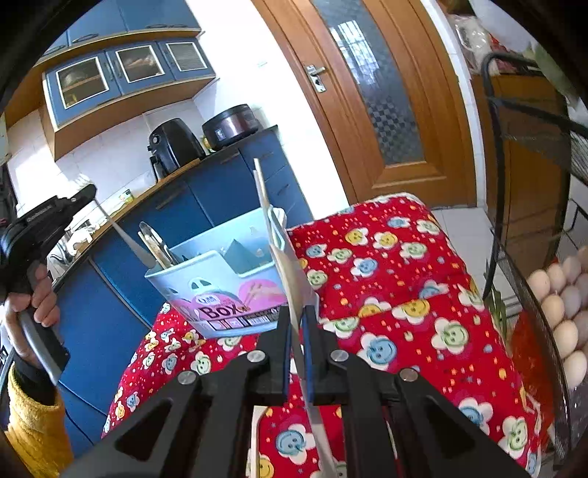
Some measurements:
| camera depth of point (233, 81) | 1109 mm |
| nearer the camera, point (260, 438) or point (408, 157) | point (260, 438) |
| point (200, 292) distance from lens | 238 mm |
| range to point (248, 193) | 1070 mm |
